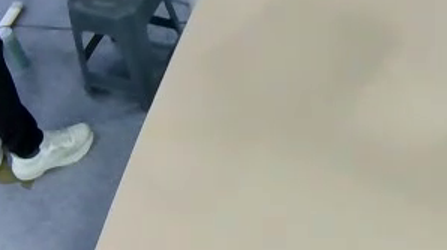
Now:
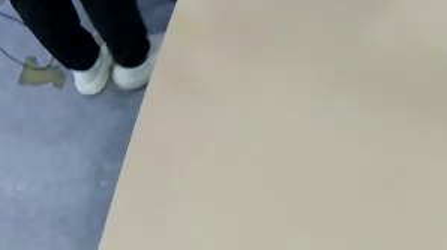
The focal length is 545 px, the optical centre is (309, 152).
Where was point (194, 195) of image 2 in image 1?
out of view
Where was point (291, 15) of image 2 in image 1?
[259, 124]
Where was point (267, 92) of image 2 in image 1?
[234, 195]
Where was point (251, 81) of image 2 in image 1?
[218, 185]
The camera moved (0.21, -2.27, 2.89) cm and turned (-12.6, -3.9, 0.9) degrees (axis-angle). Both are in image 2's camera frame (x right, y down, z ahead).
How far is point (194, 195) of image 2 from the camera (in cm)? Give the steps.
Same point in image 1: out of view, so can't triangulate
Depth by eye: about 67.2 cm
